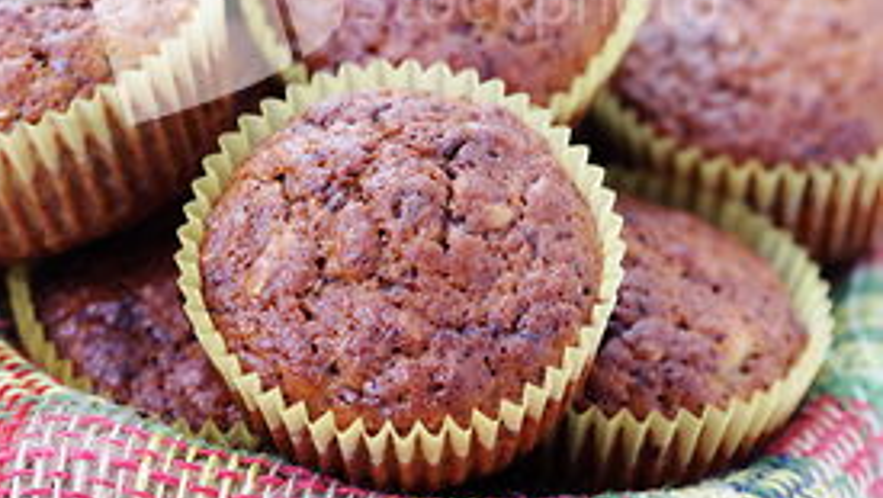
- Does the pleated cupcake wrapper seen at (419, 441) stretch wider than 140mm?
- No
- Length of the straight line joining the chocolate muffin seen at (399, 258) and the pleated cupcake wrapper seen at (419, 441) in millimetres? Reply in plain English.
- It comes to 27mm.
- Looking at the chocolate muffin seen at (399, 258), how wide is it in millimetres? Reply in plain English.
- Around 61mm, I'd say.
